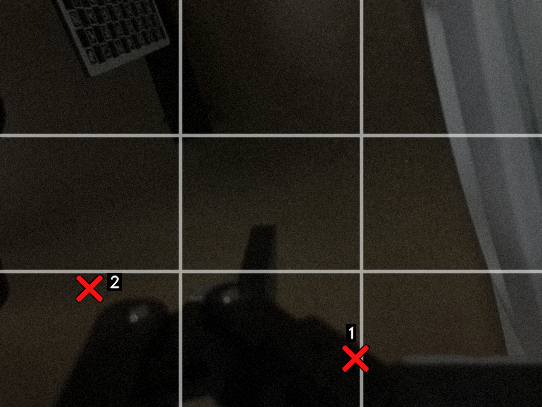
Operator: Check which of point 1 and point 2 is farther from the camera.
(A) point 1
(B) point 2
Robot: B
